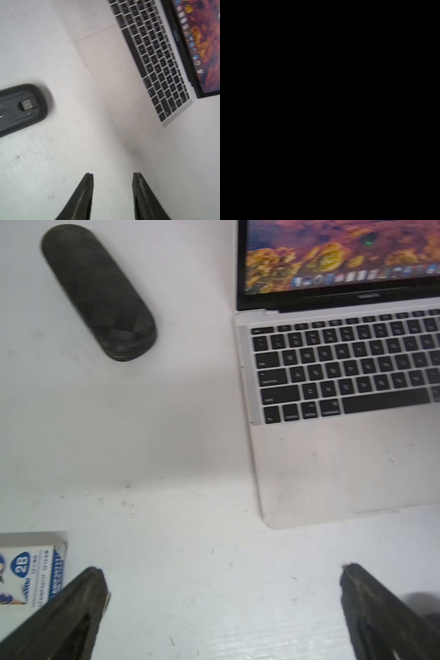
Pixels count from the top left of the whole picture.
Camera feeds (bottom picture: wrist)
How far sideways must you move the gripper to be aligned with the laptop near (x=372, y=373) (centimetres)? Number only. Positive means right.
+15.5

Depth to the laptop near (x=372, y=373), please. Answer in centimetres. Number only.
25.9

